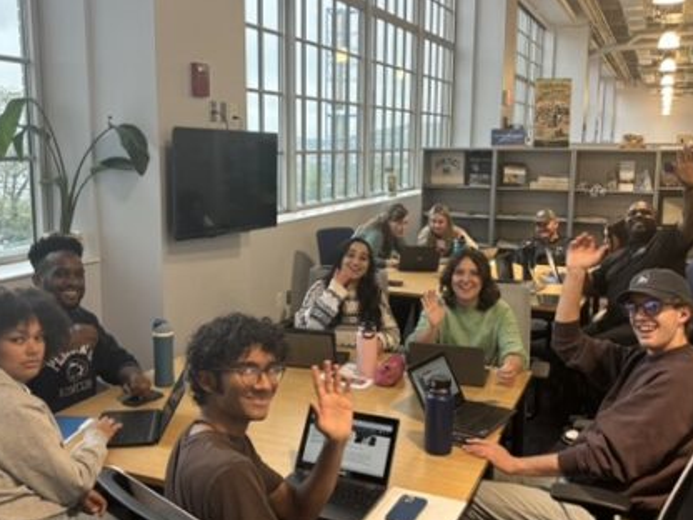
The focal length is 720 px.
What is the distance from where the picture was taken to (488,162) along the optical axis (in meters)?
7.67

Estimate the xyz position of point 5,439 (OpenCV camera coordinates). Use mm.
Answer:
(-801, 421, 1670)

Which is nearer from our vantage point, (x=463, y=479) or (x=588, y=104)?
(x=463, y=479)

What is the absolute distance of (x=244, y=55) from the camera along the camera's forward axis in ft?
13.9

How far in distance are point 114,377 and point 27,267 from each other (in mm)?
821

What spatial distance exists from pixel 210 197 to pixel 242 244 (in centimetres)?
55

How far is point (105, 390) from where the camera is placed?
265cm

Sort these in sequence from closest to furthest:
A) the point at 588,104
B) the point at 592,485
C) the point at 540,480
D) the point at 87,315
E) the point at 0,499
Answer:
1. the point at 0,499
2. the point at 592,485
3. the point at 540,480
4. the point at 87,315
5. the point at 588,104

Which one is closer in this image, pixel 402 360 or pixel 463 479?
pixel 463 479

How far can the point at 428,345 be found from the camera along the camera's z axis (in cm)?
261

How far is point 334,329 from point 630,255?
2.17 metres

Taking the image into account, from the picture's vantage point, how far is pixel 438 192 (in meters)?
8.00

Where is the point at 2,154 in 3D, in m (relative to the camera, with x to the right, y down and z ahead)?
(-1.49, -0.46, 3.08)

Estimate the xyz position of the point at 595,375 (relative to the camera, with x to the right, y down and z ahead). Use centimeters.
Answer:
(90, 42, 261)

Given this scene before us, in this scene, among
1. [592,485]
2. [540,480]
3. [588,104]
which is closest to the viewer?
[592,485]

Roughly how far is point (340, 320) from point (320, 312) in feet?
0.39

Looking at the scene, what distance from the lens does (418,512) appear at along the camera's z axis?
5.70ft

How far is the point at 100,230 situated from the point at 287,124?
2.17m

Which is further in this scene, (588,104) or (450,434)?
(588,104)

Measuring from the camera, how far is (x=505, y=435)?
8.81 ft

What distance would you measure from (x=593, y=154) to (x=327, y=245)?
334 cm

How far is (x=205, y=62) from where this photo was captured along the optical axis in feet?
12.7

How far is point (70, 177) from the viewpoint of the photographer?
3.67 metres
